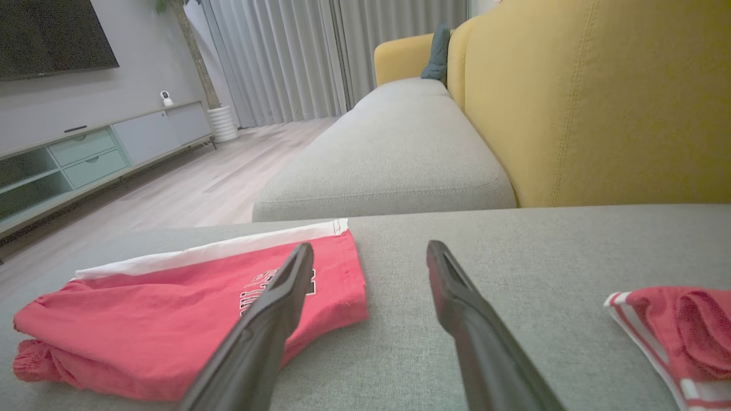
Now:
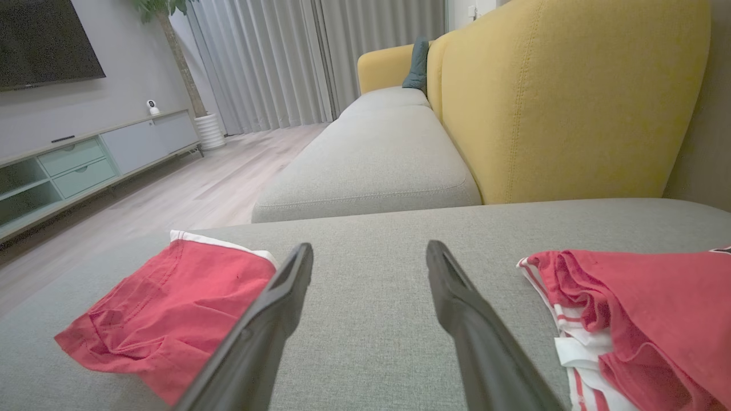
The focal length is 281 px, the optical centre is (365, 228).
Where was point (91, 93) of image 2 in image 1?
[104, 83]
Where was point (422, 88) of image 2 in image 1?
[442, 78]
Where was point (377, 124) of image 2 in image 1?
[394, 114]
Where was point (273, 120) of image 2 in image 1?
[287, 113]
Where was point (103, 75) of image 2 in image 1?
[116, 65]
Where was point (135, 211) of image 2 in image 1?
[145, 203]
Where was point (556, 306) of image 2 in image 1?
[685, 382]
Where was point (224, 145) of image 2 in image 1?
[237, 137]
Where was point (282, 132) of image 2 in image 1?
[296, 125]
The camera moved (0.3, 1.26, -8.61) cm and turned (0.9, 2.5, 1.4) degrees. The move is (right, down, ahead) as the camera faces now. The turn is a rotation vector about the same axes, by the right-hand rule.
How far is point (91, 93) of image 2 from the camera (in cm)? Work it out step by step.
In image 1: (104, 83)
Lens distortion: too large to triangulate
Estimated depth ≈ 213.5 cm
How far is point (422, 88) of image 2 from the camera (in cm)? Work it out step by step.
In image 1: (442, 78)
Lens distortion: small
Without the rotation = (442, 78) rotated by (-0.9, -2.5, -1.4) degrees = (425, 84)
Shift in y = 84 - 88 = -4 px, too small to triangulate
Estimated depth ≈ 219.1 cm
